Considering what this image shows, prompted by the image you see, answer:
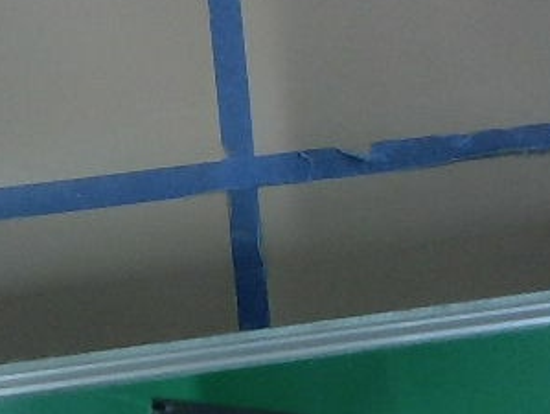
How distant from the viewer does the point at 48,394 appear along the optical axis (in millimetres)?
194

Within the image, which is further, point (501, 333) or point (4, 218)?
point (4, 218)

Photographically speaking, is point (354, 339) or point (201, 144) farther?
point (201, 144)

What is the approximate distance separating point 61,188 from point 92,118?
0.024 meters

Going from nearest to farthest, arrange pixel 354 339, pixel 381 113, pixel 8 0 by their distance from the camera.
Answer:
pixel 354 339, pixel 8 0, pixel 381 113

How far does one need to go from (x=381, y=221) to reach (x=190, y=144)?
0.213 feet

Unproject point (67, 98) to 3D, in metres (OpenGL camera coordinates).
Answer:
(-0.063, 0.033, -0.256)

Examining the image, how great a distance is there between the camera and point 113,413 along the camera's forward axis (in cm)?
19.6

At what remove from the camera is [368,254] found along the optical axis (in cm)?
27.5

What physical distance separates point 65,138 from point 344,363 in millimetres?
112

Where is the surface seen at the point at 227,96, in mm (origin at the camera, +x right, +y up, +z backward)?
(-15, 34, -264)

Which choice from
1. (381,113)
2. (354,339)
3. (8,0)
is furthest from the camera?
(381,113)

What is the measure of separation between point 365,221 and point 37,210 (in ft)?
0.336

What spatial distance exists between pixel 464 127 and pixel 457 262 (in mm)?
42

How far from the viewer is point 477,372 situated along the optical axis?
0.210 meters

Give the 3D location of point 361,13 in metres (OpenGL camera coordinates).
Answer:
(0.026, 0.059, -0.268)

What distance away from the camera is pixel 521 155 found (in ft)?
0.920

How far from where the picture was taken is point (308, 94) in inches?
10.54

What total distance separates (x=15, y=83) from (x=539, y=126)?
163mm

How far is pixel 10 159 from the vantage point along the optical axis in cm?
25.4

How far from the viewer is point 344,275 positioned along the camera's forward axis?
275 mm

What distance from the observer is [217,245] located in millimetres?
267

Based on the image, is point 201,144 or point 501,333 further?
point 201,144
